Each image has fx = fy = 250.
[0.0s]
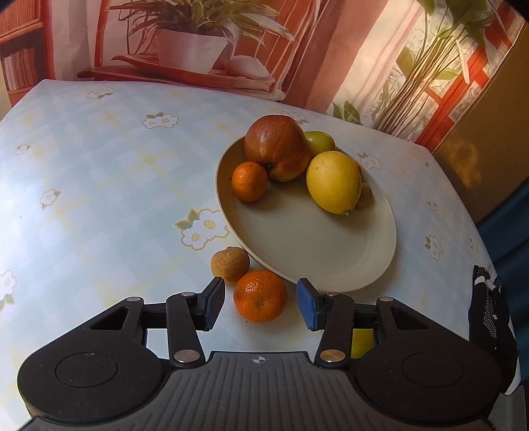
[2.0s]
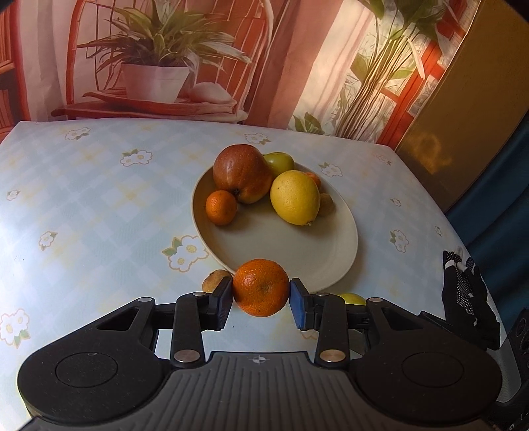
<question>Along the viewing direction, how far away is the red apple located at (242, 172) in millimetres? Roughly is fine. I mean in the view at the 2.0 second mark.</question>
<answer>Approximately 256 millimeters</answer>
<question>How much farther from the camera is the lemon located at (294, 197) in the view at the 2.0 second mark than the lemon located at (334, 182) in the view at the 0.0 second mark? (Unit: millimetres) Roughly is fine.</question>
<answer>41 millimeters</answer>
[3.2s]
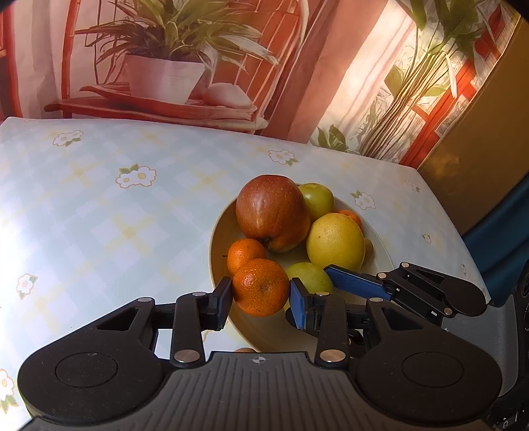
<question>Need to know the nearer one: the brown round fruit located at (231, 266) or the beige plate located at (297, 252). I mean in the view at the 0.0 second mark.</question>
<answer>The brown round fruit</answer>
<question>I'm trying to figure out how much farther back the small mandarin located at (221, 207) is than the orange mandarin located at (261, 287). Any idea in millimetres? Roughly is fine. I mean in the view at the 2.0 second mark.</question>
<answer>Approximately 107 millimeters</answer>
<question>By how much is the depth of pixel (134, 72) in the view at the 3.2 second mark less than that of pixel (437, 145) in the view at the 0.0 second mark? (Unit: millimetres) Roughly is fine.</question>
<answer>255 millimeters</answer>
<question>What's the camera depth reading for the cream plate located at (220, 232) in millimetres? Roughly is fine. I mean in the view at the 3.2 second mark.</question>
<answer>Approximately 203 millimeters</answer>
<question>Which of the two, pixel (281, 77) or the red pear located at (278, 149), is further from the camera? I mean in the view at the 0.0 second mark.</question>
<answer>Pixel (281, 77)</answer>
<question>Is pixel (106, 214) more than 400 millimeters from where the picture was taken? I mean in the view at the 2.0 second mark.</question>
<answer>No</answer>
